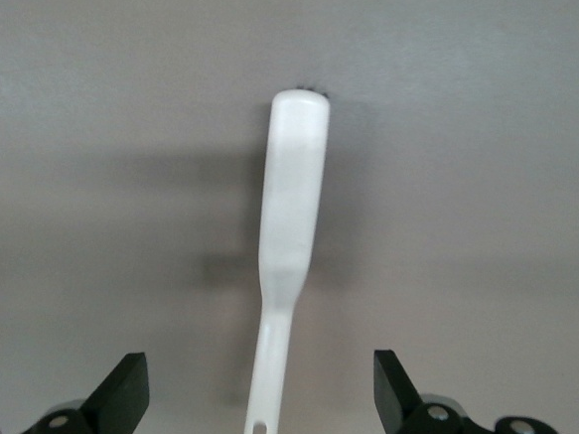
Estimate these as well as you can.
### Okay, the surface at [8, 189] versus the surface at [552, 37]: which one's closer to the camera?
surface at [552, 37]

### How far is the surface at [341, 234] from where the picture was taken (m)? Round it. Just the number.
0.32

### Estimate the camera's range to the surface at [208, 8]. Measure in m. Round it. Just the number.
0.28

